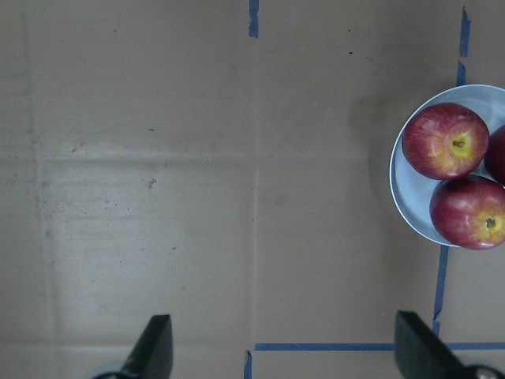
[request] Which vertical image direction should the gripper follow to keep its distance from the apple at [446, 137]?
[reply] down
[request] How should the gripper move laterally to back off from the plate at [413, 189]: to the right or to the left?
[reply] left
[request] Hey, the gripper's getting a bit close to the apple at [446, 137] — which way should it scoot sideways to line up?
[reply] right
